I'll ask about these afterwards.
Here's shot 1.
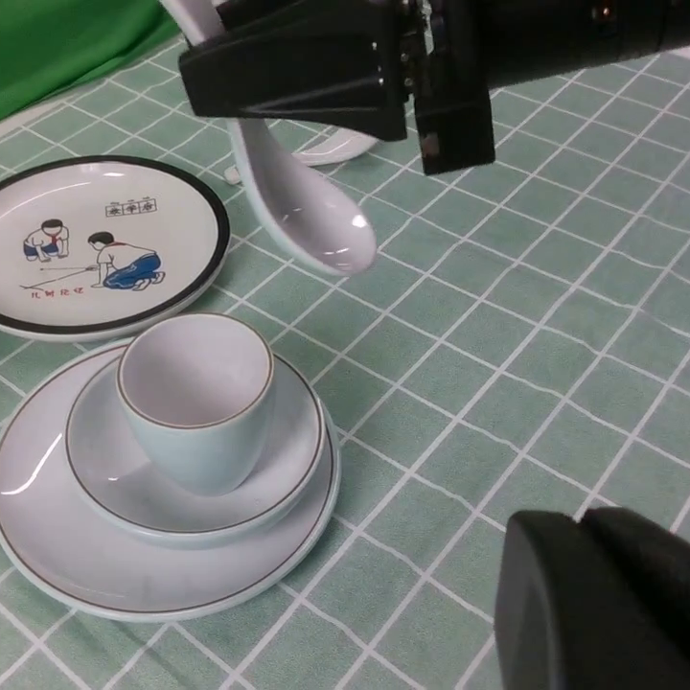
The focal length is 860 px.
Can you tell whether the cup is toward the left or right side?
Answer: left
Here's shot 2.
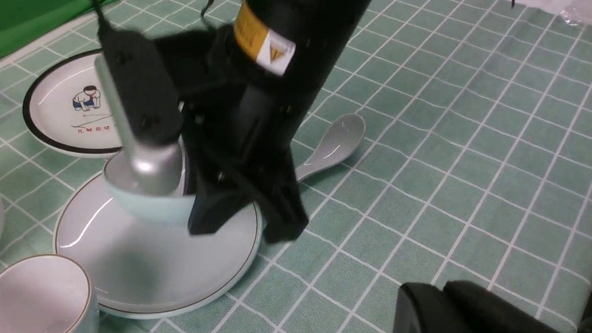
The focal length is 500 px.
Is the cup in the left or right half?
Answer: left
